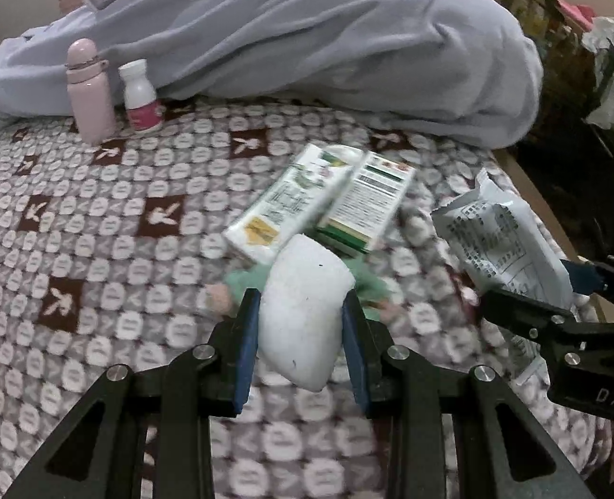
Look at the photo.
1. How far from the camera would you say point (437, 25) is?
About 22 cm from the camera.
2. From where this photo was taken, how far away is point (351, 53)?
26 cm, roughly.
3. Order point (133, 230) and point (358, 144) by distance to the camera: which is closest?
Point (133, 230) is closer.
4. Compute the depth of point (92, 128) in camera coordinates.
Looks like 32 cm.
